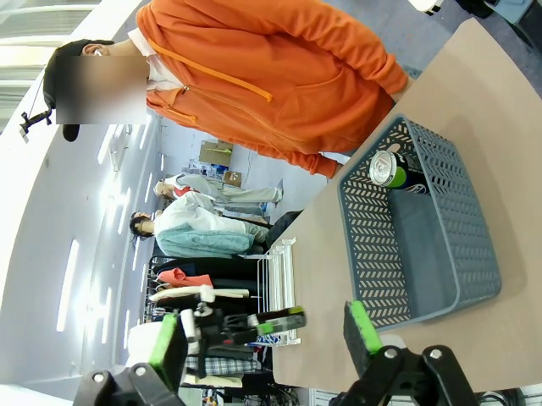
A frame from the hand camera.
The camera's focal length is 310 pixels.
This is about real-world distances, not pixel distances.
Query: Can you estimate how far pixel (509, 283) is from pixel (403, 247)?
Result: 0.256m
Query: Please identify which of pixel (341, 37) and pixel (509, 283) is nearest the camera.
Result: pixel (509, 283)
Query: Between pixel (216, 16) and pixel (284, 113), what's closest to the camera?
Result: pixel (216, 16)
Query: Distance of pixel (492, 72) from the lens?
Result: 0.422m
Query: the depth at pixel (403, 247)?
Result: 0.604m
